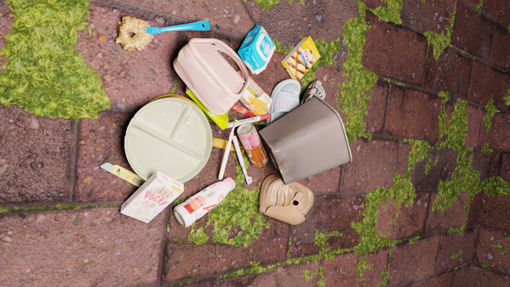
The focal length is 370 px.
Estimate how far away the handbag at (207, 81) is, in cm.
99.5
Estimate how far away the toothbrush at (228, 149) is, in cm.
107.8
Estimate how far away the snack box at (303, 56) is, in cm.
124.5
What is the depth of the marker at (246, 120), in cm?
112.3
